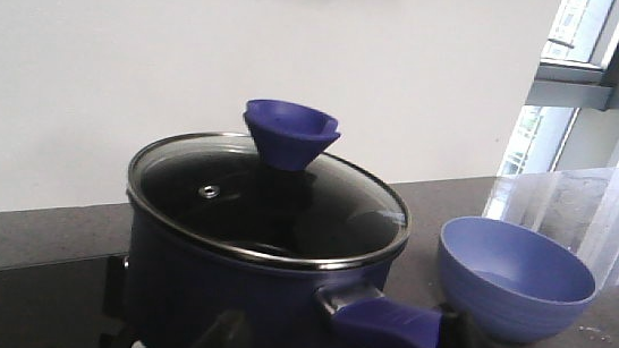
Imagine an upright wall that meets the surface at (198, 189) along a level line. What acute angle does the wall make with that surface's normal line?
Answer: 10 degrees
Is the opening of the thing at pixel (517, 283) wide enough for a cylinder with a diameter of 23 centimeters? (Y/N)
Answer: N
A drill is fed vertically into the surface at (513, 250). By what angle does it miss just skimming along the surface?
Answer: 19 degrees
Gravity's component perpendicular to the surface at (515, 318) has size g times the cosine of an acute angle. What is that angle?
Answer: 76 degrees
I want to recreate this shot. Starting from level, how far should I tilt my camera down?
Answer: 23 degrees
